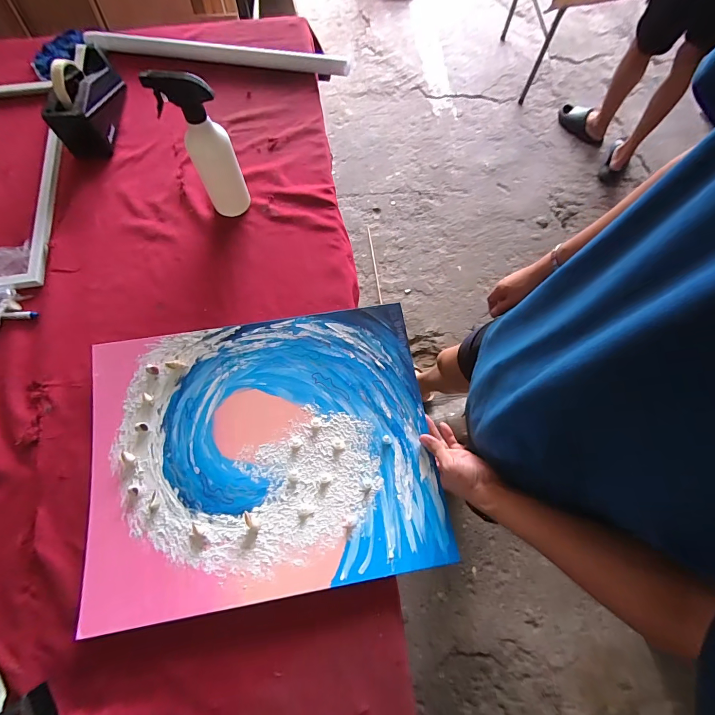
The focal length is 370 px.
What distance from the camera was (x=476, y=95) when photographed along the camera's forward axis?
1938mm

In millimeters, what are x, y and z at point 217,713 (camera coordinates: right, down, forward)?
(-171, 436, 456)

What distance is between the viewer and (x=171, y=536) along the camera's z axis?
0.515 metres

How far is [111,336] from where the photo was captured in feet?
1.997

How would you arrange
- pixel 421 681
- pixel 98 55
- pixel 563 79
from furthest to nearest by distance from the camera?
pixel 563 79
pixel 421 681
pixel 98 55

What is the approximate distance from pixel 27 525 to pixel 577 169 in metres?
2.277

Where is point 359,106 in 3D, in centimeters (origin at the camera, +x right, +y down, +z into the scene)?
(1.1, -126.1, 187.4)

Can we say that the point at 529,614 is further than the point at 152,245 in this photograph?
Yes

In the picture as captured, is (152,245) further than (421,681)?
No

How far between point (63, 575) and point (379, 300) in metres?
1.256

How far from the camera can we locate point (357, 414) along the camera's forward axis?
0.579 m

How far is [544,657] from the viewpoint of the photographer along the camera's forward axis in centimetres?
111.4

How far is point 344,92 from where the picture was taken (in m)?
1.881

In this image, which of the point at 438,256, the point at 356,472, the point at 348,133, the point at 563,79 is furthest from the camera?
the point at 563,79

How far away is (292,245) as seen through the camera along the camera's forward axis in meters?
0.682

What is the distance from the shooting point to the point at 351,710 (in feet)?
1.529

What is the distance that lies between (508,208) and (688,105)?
3.363 feet

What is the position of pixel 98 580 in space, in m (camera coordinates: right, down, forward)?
(-0.346, 0.297, 0.496)

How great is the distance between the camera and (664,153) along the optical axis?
5.939ft

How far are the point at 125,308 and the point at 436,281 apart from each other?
1.188 meters

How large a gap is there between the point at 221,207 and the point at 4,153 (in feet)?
1.612

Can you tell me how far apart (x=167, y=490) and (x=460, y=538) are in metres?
1.001

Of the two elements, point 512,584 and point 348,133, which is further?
point 348,133
